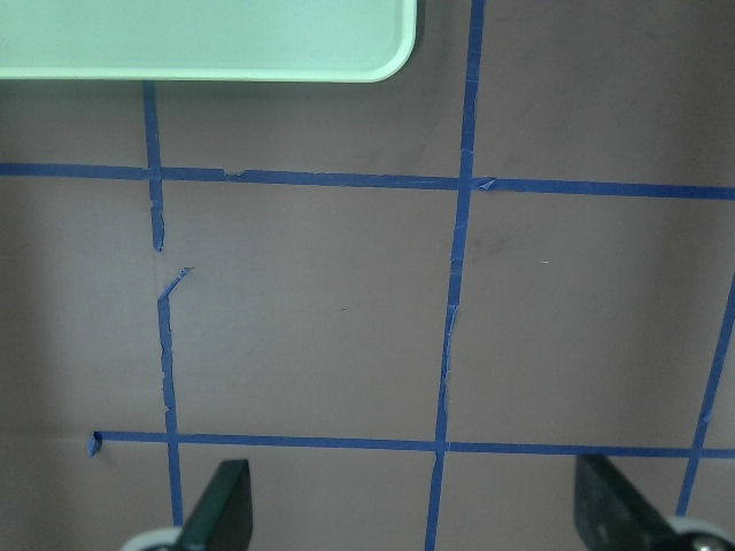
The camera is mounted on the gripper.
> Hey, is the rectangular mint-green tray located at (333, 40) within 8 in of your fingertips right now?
no
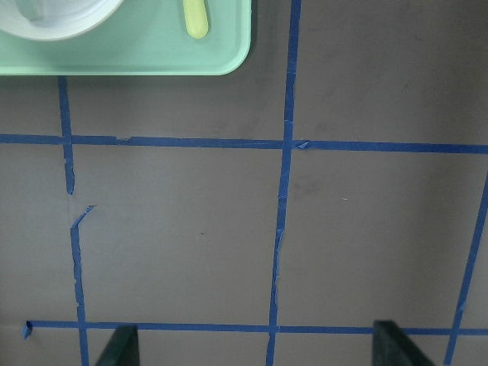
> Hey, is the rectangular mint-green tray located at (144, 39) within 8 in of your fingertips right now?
no
